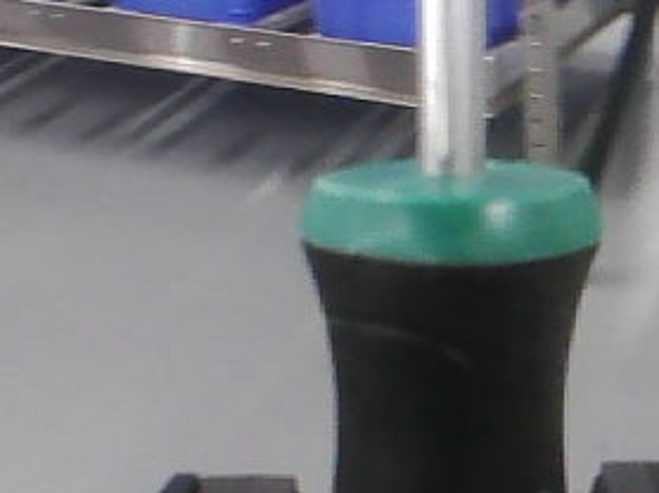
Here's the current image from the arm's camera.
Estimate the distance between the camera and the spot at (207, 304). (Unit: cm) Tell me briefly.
203 centimetres, roughly.
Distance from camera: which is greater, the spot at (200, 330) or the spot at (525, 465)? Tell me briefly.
My answer is the spot at (200, 330).
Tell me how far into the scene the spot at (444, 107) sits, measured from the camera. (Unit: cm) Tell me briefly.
Estimated at 10 centimetres.
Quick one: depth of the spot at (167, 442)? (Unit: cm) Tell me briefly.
Somewhere near 174 centimetres.
